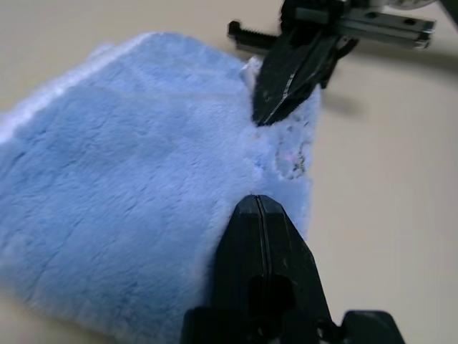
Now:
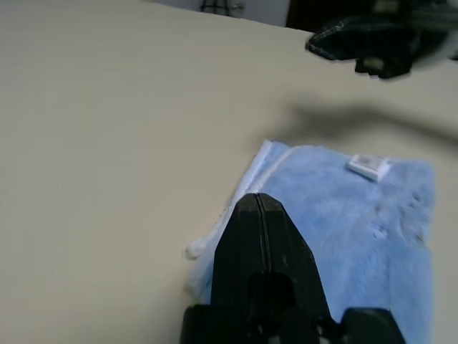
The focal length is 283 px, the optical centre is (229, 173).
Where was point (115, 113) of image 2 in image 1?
out of view
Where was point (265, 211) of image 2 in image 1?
on the gripper
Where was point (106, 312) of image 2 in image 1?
out of view
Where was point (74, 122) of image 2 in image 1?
out of view
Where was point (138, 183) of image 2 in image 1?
out of view
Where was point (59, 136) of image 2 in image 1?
out of view
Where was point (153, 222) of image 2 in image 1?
out of view
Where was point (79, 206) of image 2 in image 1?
out of view
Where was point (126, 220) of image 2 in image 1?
out of view
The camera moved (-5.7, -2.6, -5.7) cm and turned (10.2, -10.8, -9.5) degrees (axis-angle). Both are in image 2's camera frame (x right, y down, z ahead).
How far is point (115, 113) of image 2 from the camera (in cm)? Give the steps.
Same point in image 1: out of view, so can't triangulate
Depth by eye ≈ 30.9 cm
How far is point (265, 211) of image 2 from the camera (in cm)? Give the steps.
Same point in image 1: it moves with the camera, so can't triangulate
Depth by eye ≈ 10.3 cm
